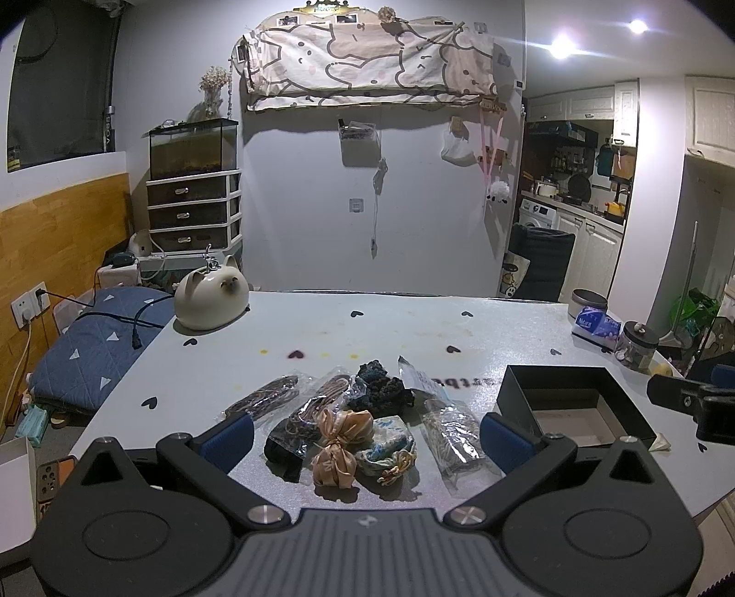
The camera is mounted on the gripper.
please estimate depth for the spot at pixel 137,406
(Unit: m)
Estimated at 0.436 m.

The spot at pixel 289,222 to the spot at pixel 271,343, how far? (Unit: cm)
My estimate is 84.8 cm.

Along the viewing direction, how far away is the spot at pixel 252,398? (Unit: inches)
Close to 18.3 in.

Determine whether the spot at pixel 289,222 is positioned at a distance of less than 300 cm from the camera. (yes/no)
Yes.

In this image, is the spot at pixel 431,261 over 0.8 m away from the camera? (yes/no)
Yes.

